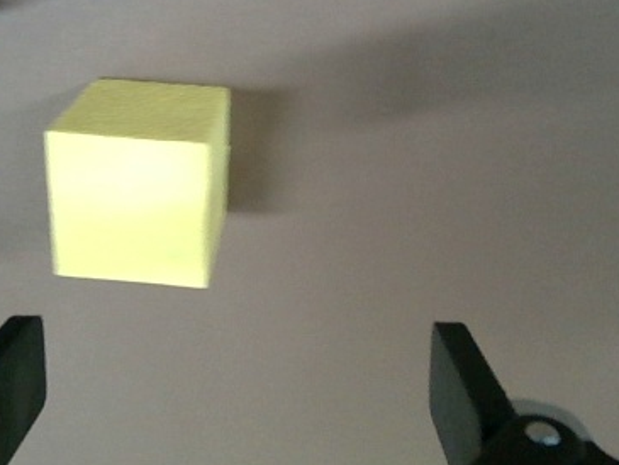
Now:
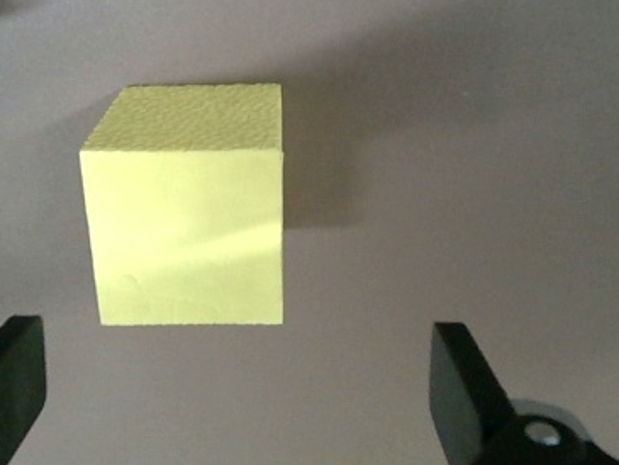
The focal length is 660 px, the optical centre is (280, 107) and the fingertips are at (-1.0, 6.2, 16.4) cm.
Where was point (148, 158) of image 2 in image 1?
[101, 142]
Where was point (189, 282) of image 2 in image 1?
[129, 247]
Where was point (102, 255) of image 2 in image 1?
[59, 219]
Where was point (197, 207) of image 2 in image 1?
[139, 186]
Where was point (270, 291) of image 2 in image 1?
[196, 259]
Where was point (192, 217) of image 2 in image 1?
[134, 194]
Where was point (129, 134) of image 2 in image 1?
[91, 120]
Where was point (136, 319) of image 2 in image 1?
[84, 273]
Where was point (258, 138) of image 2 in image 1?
[194, 133]
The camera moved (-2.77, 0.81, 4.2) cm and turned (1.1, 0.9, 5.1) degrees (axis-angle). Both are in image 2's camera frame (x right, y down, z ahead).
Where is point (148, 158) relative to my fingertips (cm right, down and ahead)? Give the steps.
Same point in image 1: (101, 142)
Lens distortion: small
With the camera's turn undone = (101, 142) rotated by (-1.1, -0.9, -5.1) degrees = (94, 171)
Parallax in x = 94 − 148 = -54 px
Pixels from centre = 94 − 280 = -186 px
Depth = (focal length × move right − pixels from centre × move ahead) ÷ parallax = (660 × (-2.77) − (-186) × 4.2) ÷ (-54) = (-1828.2 − (-781.2)) ÷ (-54) = -1047 ÷ (-54) = 19.4 cm
Right of the camera = (x − centre x) × depth ÷ focal length = (148 − 280) × 19.4 ÷ 660 = -3.9 cm
Down from the camera = (y − centre y) × depth ÷ focal length = (158 − 107) × 19.4 ÷ 660 = 1.5 cm
Offset = (right, down, depth) − fingertips = (-3.9, 1.5, 19.4) − (-1.0, 6.2, 16.4) = (-2.9, -4.7, 3.0) cm
Is that point where the fingertips would close? no
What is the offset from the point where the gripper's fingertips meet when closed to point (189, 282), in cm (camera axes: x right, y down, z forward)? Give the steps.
Same point in image 1: (129, 247)
Lens distortion: small
With the camera's turn undone = (129, 247) rotated by (-1.1, -0.9, -5.1) degrees = (131, 274)
Parallax in x = 131 − 189 = -58 px
Pixels from centre = 131 − 280 = -149 px
Depth = (focal length × move right − pixels from centre × move ahead) ÷ parallax = (660 × (-2.77) − (-149) × 4.2) ÷ (-58) = (-1828.2 − (-625.8)) ÷ (-58) = -1202.4 ÷ (-58) = 20.7 cm
Right of the camera = (x − centre x) × depth ÷ focal length = (189 − 280) × 20.7 ÷ 660 = -2.9 cm
Down from the camera = (y − centre y) × depth ÷ focal length = (282 − 107) × 20.7 ÷ 660 = 5.5 cm
Offset = (right, down, depth) − fingertips = (-2.9, 5.5, 20.7) − (-1.0, 6.2, 16.4) = (-1.9, -0.7, 4.3) cm
Is that point where the fingertips would close? no
